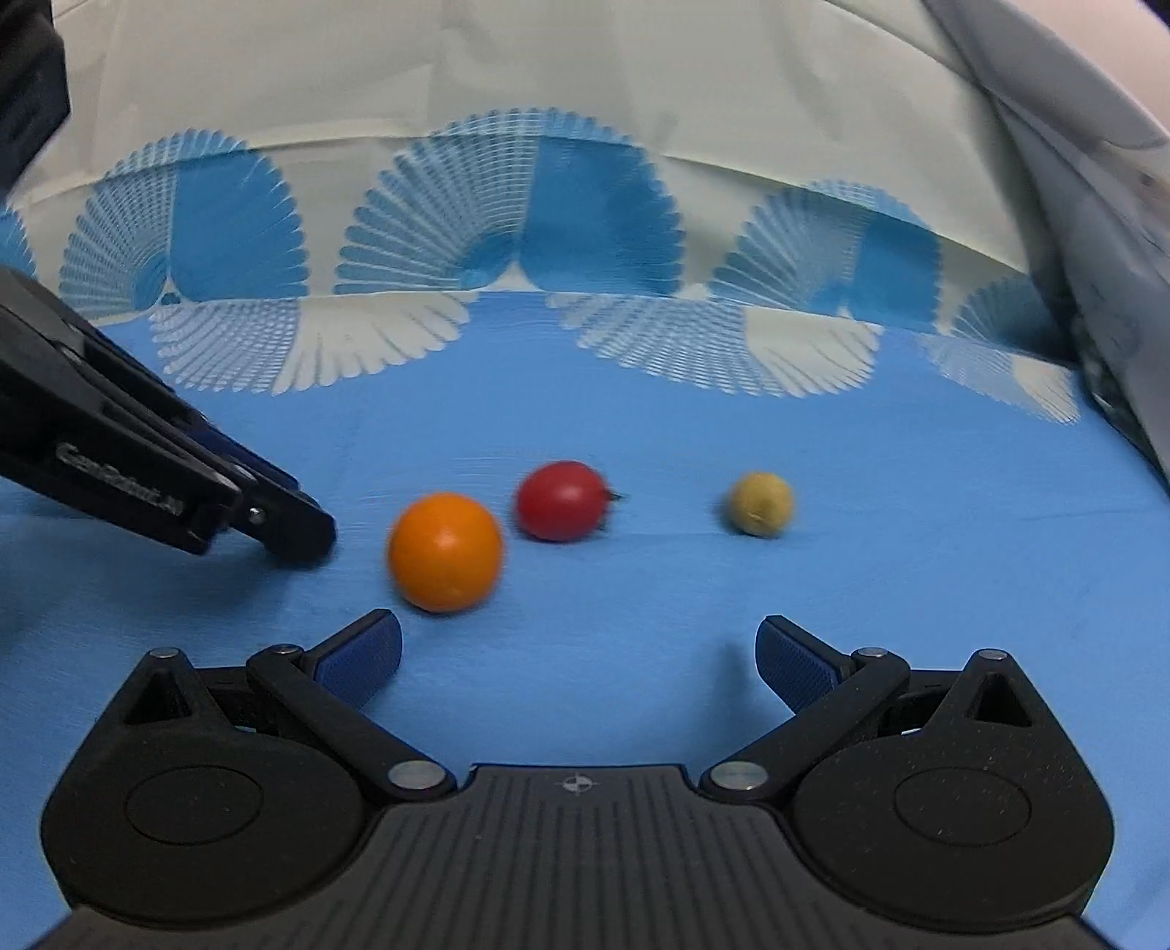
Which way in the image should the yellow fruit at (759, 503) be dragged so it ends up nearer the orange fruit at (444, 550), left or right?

left

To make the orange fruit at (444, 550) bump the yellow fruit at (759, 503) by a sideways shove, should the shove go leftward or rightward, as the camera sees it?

rightward

